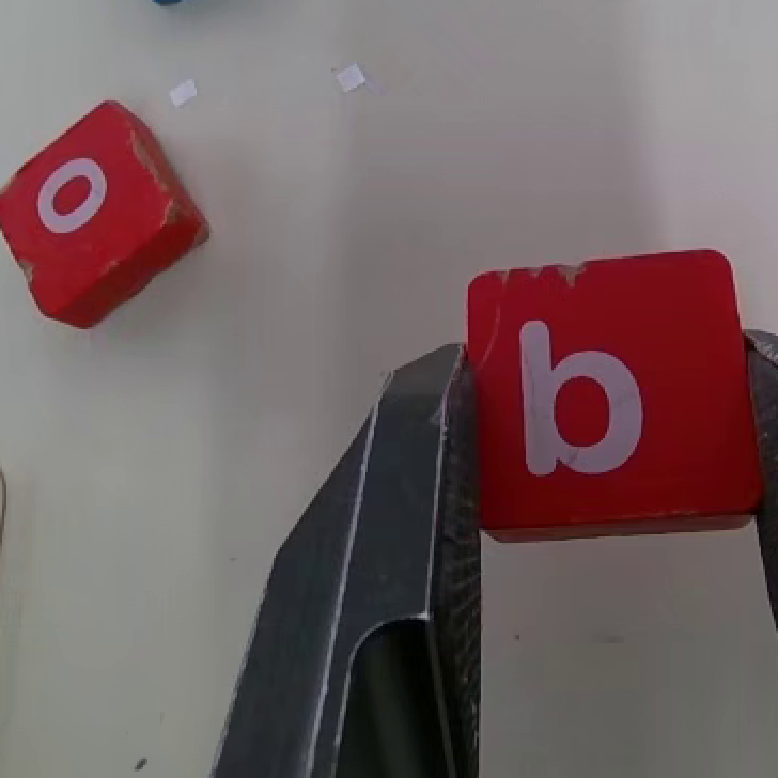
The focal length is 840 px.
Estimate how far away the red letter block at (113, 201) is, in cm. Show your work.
Actual span: about 3.0 cm
Edges: (25, 272), (165, 161)
Span in pixels = sqrt((165 - 25)^2 + (272 - 161)^2) = 179 px
Distance from the camera = focal length * actual span / span in pixels = 840 * 3.0 / 179 = 14.1 cm
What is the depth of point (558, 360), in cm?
9.8
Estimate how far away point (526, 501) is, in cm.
9.3
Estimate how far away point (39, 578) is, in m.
0.131
